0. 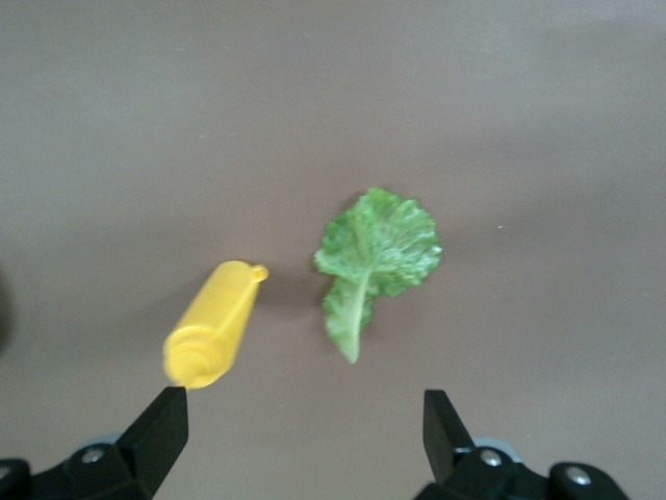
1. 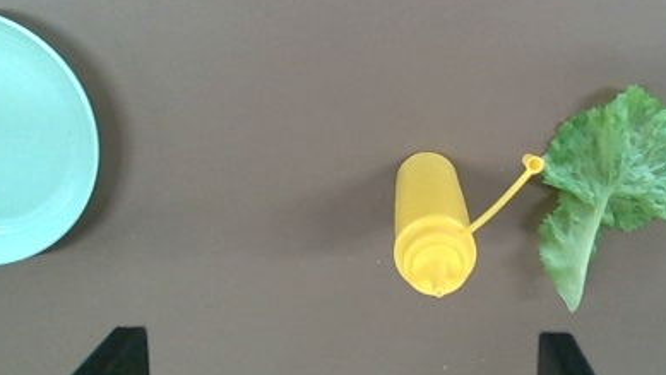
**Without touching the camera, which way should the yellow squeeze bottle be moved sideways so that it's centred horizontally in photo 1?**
left

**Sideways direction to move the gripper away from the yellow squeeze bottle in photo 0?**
right

